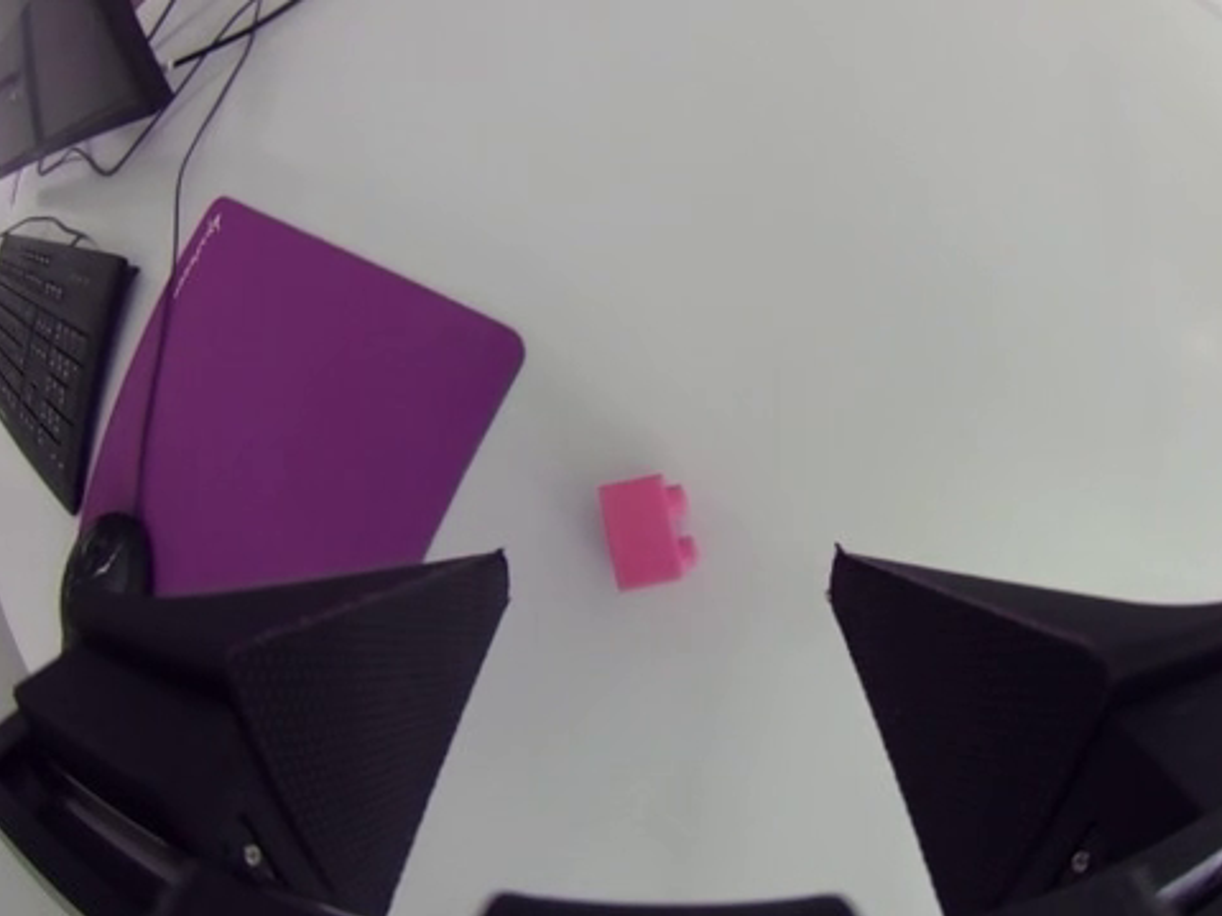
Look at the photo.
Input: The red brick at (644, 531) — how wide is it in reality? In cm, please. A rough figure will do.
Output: about 2 centimetres
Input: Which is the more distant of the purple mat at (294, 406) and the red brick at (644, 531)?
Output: the purple mat
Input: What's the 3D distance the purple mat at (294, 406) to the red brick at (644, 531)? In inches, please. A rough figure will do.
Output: about 7 inches
